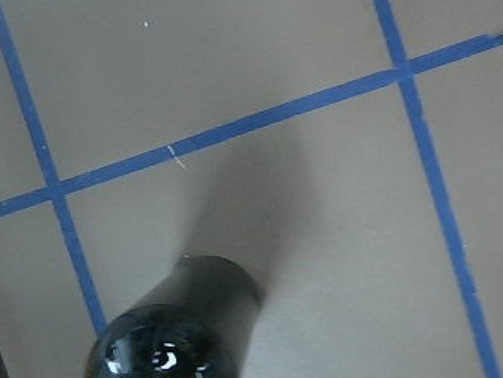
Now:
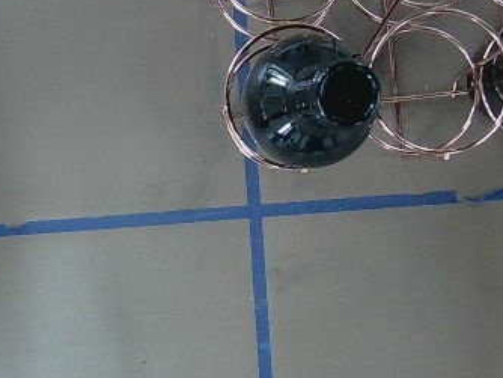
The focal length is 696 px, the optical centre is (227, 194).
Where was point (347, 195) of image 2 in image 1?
out of view
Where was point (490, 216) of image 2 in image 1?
out of view
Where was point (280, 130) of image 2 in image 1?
out of view
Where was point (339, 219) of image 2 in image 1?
out of view
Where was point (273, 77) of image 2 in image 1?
out of view
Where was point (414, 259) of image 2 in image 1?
out of view
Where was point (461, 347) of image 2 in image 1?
out of view
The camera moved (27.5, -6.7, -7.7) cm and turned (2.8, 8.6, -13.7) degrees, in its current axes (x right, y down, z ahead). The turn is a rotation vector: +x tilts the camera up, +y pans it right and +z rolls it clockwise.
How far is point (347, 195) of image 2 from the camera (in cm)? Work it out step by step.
Same point in image 1: out of view, so can't triangulate
Depth ≈ 52.4 cm
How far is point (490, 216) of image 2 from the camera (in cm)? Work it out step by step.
Same point in image 1: out of view, so can't triangulate
Depth ≈ 52.5 cm
